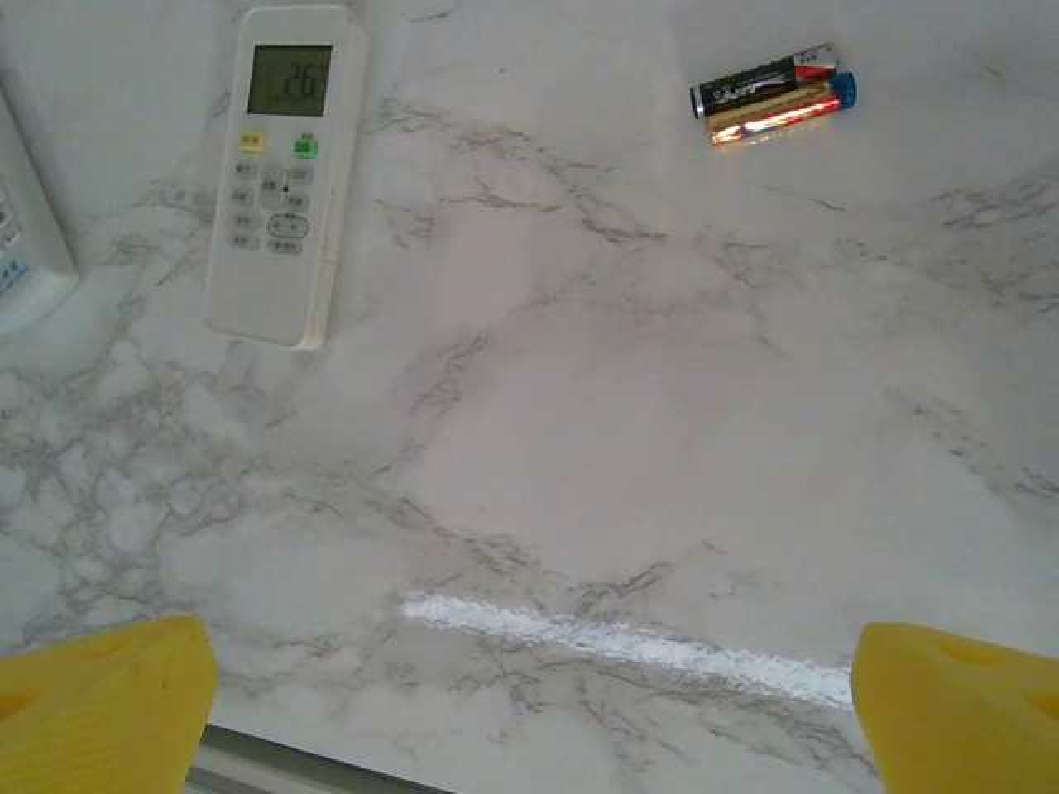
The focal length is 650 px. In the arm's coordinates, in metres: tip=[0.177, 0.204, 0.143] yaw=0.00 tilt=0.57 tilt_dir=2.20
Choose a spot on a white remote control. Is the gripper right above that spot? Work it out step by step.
White remote control: at (303, 53)
Going straight down, the gripper lands at: (674, 519)
Offset right in the image ≈ -0.136 m
Offset up in the image ≈ 0.173 m
Image right, in the arm's axes = (cos(yaw), sin(yaw)) = (cos(0.00), sin(0.00)) = (1.000, 0.000)
Image up, in the arm's axes = (-sin(yaw), cos(yaw)) = (0.000, 1.000)
Move = offset right × image right + offset up × image up = -0.136 × (1.000, 0.000) + 0.173 × (0.000, 1.000) = (-0.136, 0.173) m
New position = tip + move = (0.177, 0.204) + (-0.136, 0.173) = (0.041, 0.377) m
Length of the move = √((-0.136)² + 0.173²) = 0.220 m
Lined up (within 0.02 m)? 0.220 ≥ 0.02, so no
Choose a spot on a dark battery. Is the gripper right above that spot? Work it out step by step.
Dark battery: at (766, 81)
Going straight down, the gripper lands at: (674, 519)
Offset right in the image ≈ 0.030 m
Offset up in the image ≈ 0.136 m
Image right, in the arm's axes = (cos(yaw), sin(yaw)) = (cos(0.00), sin(0.00)) = (1.000, 0.000)
Image up, in the arm's axes = (-sin(yaw), cos(yaw)) = (0.000, 1.000)
Move = offset right × image right + offset up × image up = 0.030 × (1.000, 0.000) + 0.136 × (0.000, 1.000) = (0.030, 0.136) m
New position = tip + move = (0.177, 0.204) + (0.030, 0.136) = (0.207, 0.340) m
Length of the move = √(0.030² + 0.136²) = 0.139 m
Lined up (within 0.02 m)? 0.139 ≥ 0.02, so no
